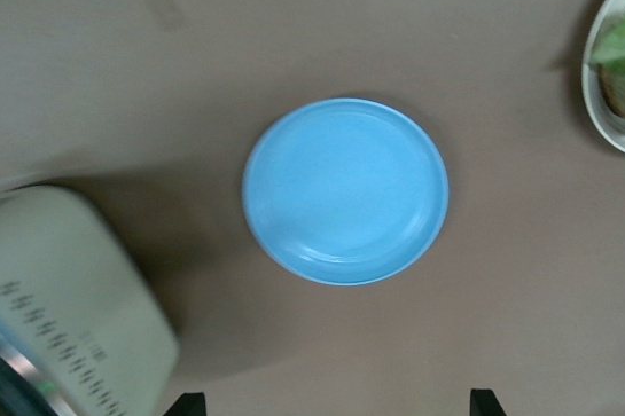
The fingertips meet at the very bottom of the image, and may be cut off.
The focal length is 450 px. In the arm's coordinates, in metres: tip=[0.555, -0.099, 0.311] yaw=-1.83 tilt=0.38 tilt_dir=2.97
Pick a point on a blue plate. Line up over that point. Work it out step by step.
Blue plate: pixel (346, 179)
Spot straight below the gripper: (345, 153)
Error right in the image ≈ 0.000 m
Error up in the image ≈ -0.027 m
Image right, in the arm's axes = (cos(yaw), sin(yaw)) = (cos(-1.83), sin(-1.83)) = (-0.256, -0.967)
Image up, in the arm's axes = (-sin(yaw), cos(yaw)) = (0.967, -0.256)
Move = error right * image right + error up * image up = 0.000 * (-0.256, -0.967) + (-0.027) * (0.967, -0.256) = (-0.026, 0.007) m
Target = tip + move = (0.555, -0.099) + (-0.026, 0.007) = (0.529, -0.092) m
Length of the move = sqrt((-0.026)^2 + 0.007^2) = 0.027 m
Lined up before moving (within 0.02 m)? 0.027 >= 0.02, so no
